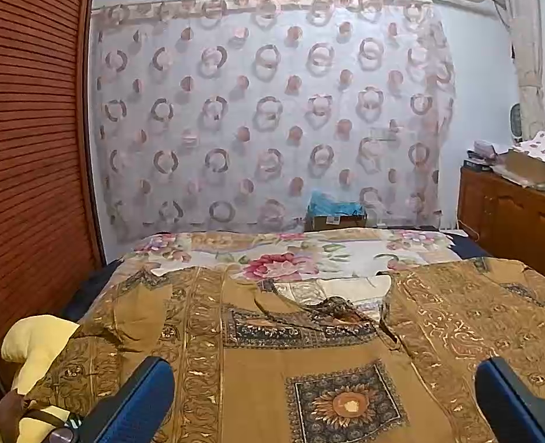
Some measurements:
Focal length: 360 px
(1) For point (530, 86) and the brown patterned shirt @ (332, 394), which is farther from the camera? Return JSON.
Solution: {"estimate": "point (530, 86)"}
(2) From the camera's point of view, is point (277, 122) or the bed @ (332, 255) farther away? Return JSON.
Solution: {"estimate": "point (277, 122)"}
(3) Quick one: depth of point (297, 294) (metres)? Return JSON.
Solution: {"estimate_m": 0.49}
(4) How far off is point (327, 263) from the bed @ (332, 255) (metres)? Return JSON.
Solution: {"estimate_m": 0.08}
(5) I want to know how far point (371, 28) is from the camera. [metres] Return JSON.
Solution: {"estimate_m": 1.93}
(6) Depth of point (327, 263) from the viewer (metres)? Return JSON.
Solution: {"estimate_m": 1.25}
